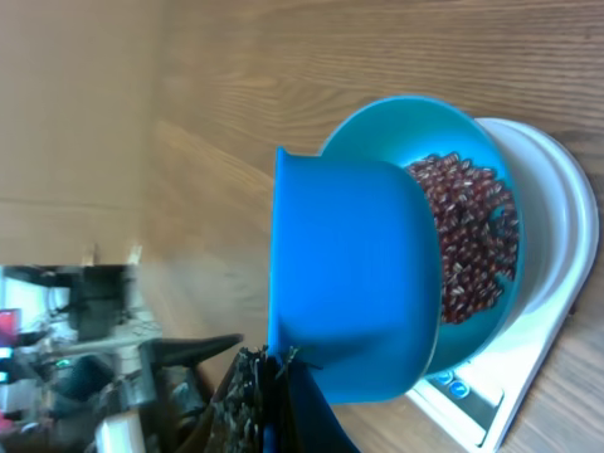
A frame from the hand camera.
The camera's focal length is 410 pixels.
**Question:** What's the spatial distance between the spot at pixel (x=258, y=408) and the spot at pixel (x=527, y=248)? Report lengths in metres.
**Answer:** 0.206 m

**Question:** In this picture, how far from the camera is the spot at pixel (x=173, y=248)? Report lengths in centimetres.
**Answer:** 80.4 cm

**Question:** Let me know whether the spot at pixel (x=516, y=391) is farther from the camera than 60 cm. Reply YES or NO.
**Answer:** NO

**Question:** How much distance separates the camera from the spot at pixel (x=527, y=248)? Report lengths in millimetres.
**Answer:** 226 mm

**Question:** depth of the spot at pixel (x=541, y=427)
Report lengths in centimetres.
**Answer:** 27.3 cm

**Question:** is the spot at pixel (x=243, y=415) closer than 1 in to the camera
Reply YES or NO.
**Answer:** NO

